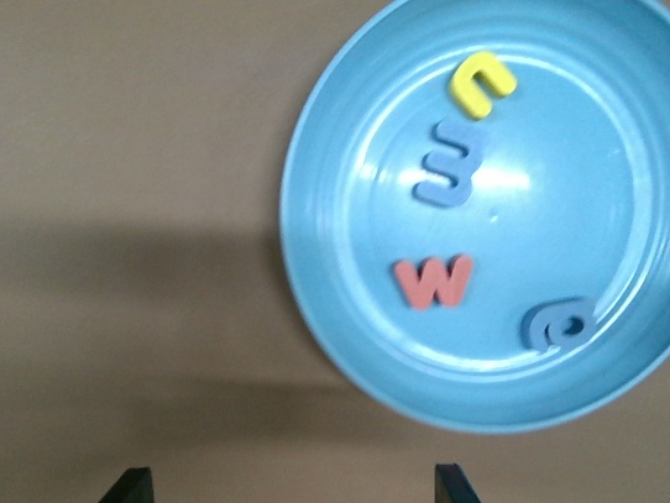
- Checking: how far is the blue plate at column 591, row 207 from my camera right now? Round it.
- Roughly 22 centimeters.
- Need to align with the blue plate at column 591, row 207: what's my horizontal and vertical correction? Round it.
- 13 centimeters right, 9 centimeters up.
